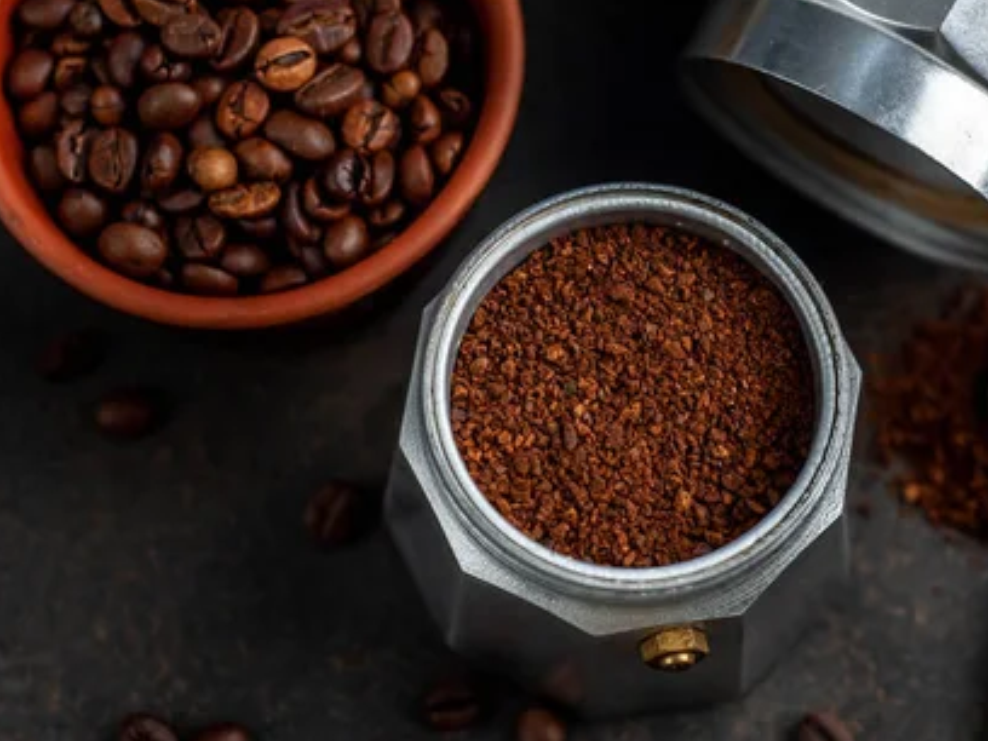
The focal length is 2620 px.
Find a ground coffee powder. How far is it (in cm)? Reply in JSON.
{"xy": [635, 395], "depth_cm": 37.8}
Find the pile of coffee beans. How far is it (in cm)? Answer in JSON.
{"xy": [238, 78], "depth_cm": 38.9}
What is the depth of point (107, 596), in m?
0.42
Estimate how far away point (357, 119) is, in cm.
38.7
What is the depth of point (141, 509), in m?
0.42
